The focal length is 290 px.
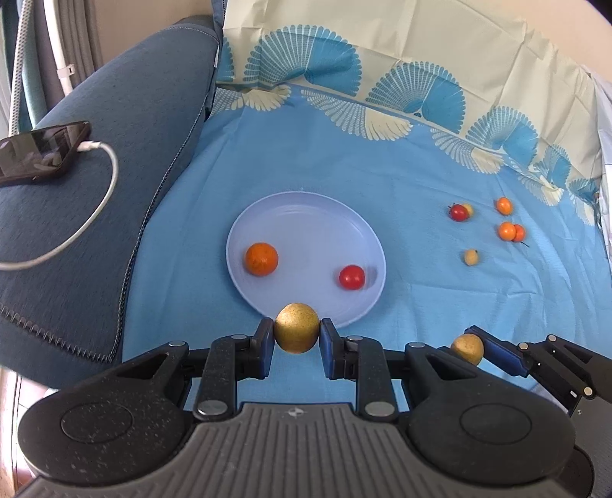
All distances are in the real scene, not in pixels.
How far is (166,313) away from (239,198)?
0.602ft

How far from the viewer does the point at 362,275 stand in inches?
12.78

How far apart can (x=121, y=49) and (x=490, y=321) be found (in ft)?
3.708

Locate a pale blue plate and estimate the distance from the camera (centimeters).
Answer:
(306, 226), 36.6 centimeters

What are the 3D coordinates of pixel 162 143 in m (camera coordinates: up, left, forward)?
(0.146, 0.175, 0.317)

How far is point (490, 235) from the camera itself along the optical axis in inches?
17.36

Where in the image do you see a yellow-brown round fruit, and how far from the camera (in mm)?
[296,333], 129 mm

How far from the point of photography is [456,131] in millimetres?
595

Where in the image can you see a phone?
(41, 151)

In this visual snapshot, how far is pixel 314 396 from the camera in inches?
10.46

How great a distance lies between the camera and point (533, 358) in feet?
0.411

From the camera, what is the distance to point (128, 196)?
25.5 cm

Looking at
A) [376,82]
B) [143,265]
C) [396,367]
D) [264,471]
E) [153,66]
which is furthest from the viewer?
[376,82]

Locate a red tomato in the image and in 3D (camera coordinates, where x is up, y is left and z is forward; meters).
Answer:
(352, 277), at (-0.024, -0.062, 0.322)

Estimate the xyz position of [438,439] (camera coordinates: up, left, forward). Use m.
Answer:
(-0.039, -0.030, 0.046)

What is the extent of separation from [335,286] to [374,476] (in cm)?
29.2

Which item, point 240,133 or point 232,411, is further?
point 240,133

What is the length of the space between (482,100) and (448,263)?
0.482 m

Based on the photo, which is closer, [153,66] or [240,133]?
[153,66]

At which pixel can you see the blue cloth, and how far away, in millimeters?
(420, 290), 354 millimeters

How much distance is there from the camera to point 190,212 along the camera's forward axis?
34.3 centimetres

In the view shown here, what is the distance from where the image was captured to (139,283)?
10.02 inches

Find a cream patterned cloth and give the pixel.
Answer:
(420, 57)
